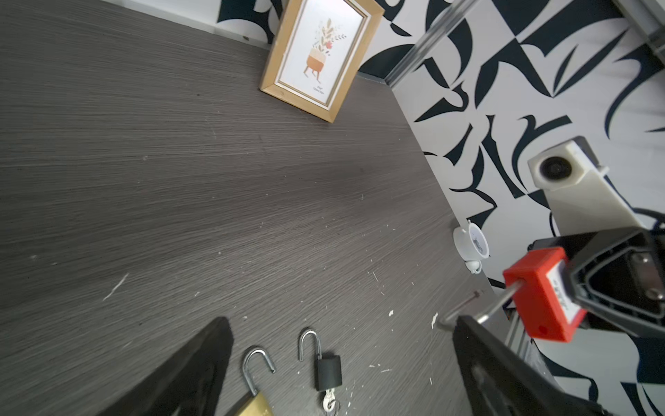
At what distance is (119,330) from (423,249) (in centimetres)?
46.9

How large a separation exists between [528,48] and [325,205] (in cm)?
59.3

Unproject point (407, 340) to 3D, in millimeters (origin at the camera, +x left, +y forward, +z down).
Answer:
(-106, 368, 210)

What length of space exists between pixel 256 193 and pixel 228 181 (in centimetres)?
3.7

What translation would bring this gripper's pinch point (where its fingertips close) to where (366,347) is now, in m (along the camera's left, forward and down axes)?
(-0.036, 0.227, 0.140)

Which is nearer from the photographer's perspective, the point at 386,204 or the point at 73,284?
the point at 73,284

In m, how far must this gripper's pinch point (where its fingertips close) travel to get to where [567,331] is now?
0.130

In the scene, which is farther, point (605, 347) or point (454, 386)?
point (605, 347)

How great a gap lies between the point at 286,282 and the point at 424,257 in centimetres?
30.9

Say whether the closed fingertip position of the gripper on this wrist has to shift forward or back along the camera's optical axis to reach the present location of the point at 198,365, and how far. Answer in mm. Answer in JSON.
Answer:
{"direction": "back", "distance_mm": 18}

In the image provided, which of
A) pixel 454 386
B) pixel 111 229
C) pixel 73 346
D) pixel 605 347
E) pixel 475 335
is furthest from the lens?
pixel 605 347

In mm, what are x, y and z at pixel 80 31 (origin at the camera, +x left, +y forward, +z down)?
(294, 261, -176)

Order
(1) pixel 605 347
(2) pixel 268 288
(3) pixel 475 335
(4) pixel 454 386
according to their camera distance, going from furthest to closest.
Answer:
(1) pixel 605 347 > (4) pixel 454 386 > (2) pixel 268 288 > (3) pixel 475 335

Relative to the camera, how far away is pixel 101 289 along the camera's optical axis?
0.194 meters

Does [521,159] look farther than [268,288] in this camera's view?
Yes

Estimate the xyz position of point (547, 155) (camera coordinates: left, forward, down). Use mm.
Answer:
(-180, 202, -36)

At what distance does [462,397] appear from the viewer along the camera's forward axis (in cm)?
39.0

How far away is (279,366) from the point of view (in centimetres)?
24.9

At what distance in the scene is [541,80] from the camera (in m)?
0.533

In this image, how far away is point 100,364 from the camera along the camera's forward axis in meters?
0.179

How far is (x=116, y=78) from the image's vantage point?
26.5 centimetres

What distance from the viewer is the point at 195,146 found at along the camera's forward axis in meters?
0.288

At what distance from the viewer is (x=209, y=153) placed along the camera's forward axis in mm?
295

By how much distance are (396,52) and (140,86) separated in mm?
643

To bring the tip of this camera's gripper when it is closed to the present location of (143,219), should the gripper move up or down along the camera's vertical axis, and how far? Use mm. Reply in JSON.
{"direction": "up", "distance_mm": 32}

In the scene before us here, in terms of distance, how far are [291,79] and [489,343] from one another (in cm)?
41.6

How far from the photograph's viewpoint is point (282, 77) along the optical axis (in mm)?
387
